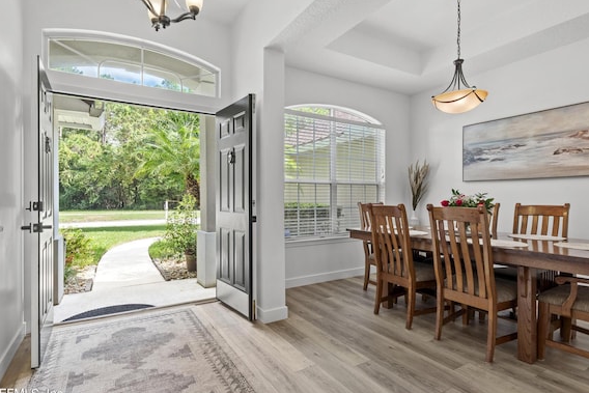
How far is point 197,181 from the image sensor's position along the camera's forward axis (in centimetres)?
636

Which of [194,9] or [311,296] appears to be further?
[311,296]

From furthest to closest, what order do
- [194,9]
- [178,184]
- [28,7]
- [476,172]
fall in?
[178,184] → [476,172] → [28,7] → [194,9]

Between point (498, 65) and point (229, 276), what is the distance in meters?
4.22

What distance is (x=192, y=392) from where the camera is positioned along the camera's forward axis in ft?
6.21

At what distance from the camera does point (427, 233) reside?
128 inches

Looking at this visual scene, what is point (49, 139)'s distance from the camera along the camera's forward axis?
2.52 m

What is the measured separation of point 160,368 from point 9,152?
6.14 ft

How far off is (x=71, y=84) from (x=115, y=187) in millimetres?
8605

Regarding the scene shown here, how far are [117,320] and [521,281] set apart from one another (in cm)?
338

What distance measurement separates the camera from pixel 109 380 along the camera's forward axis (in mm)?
1991

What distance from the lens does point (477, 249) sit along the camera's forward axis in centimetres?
232

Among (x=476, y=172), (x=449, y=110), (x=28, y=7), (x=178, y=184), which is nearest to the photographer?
(x=28, y=7)

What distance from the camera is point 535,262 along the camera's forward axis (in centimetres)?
220

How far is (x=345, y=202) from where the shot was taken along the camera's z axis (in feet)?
15.7

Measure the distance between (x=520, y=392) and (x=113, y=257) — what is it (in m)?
6.77

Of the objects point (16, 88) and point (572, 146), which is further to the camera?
point (572, 146)

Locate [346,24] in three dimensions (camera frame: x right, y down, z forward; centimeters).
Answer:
(48, -158, 293)

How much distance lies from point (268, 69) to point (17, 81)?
6.73ft

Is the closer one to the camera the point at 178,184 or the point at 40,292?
the point at 40,292

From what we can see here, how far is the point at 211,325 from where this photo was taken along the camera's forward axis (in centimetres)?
290

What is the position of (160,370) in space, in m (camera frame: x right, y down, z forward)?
(-0.91, 1.17, 2.12)

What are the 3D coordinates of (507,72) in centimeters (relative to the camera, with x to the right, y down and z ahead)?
(270, -158, 416)
